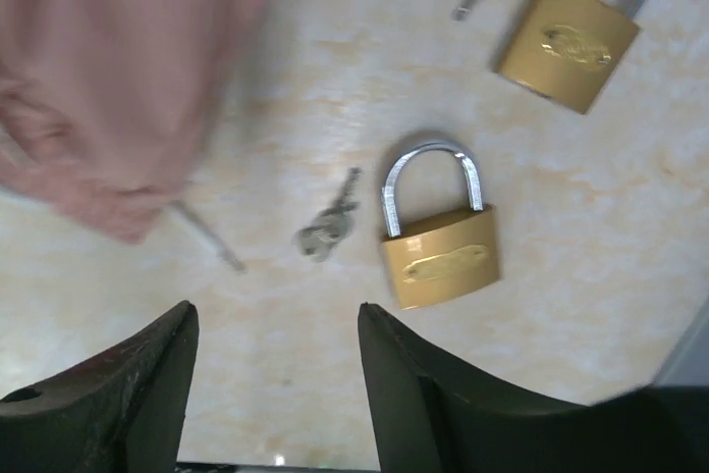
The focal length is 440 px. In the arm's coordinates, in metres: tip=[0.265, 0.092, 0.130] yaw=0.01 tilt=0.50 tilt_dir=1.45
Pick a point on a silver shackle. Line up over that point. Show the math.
Silver shackle: at (443, 143)
Going straight down, the gripper lands at: (270, 210)
Error right in the image ≈ 0.095 m
Error up in the image ≈ 0.039 m
Image right, in the arm's axes = (cos(yaw), sin(yaw)) = (cos(0.01), sin(0.01)) = (1.000, 0.010)
Image up, in the arm's axes = (-sin(yaw), cos(yaw)) = (-0.010, 1.000)
Move = error right · image right + error up · image up = 0.095 · (1.000, 0.010) + 0.039 · (-0.010, 1.000) = (0.095, 0.040) m
Goal = tip + move = (0.265, 0.092) + (0.095, 0.040) = (0.360, 0.132) m
Length of the move = √(0.095² + 0.040²) = 0.103 m
Lined up to begin with (within 0.02 m)? 0.103 ≥ 0.02, so no
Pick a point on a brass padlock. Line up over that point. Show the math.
Brass padlock: at (440, 254)
Going straight down, the gripper lands at: (270, 210)
Error right in the image ≈ 0.099 m
Error up in the image ≈ -0.024 m
Image right, in the arm's axes = (cos(yaw), sin(yaw)) = (cos(0.01), sin(0.01)) = (1.000, 0.010)
Image up, in the arm's axes = (-sin(yaw), cos(yaw)) = (-0.010, 1.000)
Move = error right · image right + error up · image up = 0.099 · (1.000, 0.010) + (-0.024) · (-0.010, 1.000) = (0.099, -0.023) m
Goal = tip + move = (0.265, 0.092) + (0.099, -0.023) = (0.364, 0.069) m
Length of the move = √(0.099² + (-0.023)²) = 0.102 m
Lined up to begin with (within 0.02 m)? 0.102 ≥ 0.02, so no
